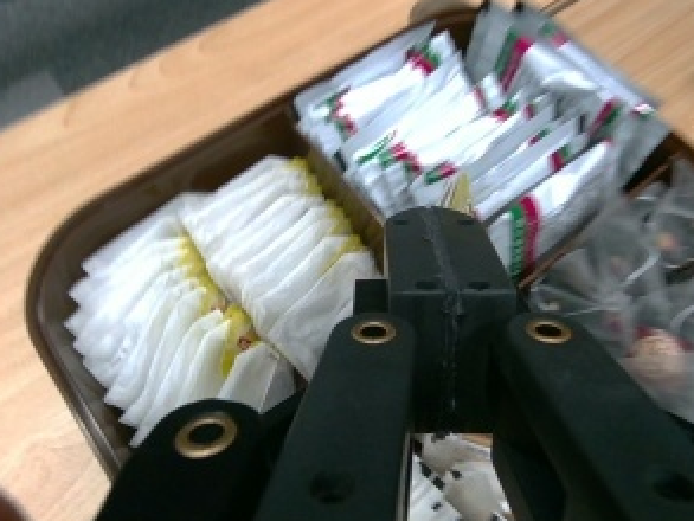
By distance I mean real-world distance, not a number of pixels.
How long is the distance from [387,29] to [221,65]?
0.108m

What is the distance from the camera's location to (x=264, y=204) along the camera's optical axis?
0.228m

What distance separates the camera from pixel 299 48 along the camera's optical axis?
32.9 centimetres

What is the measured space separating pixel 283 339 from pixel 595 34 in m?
0.288

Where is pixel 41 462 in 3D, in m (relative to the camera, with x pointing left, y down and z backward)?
(0.126, 0.084, -0.223)

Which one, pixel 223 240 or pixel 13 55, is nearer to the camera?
pixel 223 240

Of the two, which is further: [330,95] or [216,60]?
[216,60]

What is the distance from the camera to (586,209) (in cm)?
21.2

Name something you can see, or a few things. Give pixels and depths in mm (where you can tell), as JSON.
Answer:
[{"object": "small yellowish sachet", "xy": [460, 195]}, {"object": "red-and-green sachets", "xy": [484, 124], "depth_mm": 221}]

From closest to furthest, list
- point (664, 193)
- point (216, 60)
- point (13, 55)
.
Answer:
point (664, 193) < point (216, 60) < point (13, 55)

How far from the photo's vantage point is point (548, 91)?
8.75 inches

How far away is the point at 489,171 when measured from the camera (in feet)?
0.682

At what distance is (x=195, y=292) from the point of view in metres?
0.217

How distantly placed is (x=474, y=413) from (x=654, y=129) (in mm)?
176

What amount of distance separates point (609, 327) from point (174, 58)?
292 millimetres

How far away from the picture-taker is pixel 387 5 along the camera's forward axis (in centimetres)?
34.5

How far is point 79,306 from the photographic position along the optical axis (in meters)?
0.214

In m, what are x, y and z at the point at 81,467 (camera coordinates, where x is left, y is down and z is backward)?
(0.109, 0.086, -0.222)
